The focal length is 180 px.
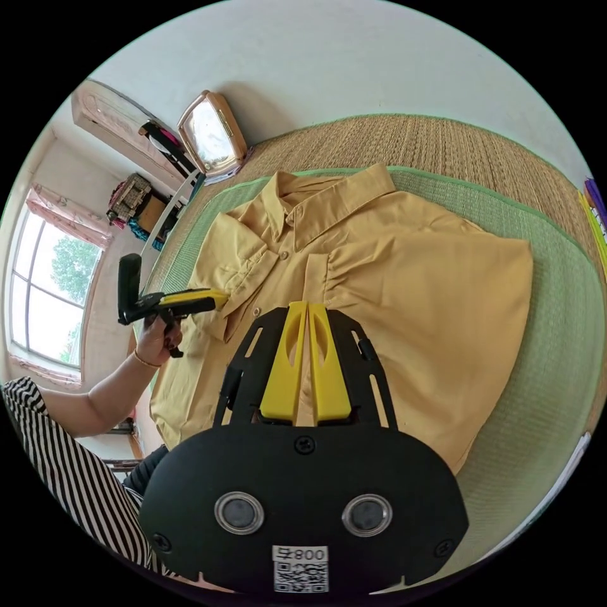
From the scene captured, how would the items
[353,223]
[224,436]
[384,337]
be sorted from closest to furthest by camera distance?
[224,436] < [384,337] < [353,223]

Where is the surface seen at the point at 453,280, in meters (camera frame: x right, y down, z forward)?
(0.150, -0.027, 0.136)

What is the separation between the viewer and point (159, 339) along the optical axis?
0.220 metres

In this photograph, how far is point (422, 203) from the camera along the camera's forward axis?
164mm

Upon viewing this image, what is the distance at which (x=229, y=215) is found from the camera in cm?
34.6

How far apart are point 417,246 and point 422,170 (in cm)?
16.6

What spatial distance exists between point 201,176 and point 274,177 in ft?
2.360

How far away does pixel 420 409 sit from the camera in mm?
123

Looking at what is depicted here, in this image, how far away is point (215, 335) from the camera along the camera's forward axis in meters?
0.284

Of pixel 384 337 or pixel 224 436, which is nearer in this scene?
pixel 224 436

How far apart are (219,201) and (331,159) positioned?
0.384 meters

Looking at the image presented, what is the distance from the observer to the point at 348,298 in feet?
0.617

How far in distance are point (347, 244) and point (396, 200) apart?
0.089 metres

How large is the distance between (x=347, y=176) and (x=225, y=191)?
431 millimetres

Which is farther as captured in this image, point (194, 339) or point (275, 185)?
point (194, 339)

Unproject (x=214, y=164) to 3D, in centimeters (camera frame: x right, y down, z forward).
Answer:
(-37.9, -61.9, 55.7)

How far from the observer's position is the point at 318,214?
219 mm

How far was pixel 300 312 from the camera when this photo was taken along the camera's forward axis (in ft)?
0.356

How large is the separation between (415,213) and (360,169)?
151 mm

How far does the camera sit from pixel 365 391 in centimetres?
6.5

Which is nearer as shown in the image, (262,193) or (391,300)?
(391,300)

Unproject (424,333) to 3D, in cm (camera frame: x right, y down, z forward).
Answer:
(11.5, 2.4, 14.2)

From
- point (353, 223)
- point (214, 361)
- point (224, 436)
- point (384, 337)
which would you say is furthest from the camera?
point (214, 361)
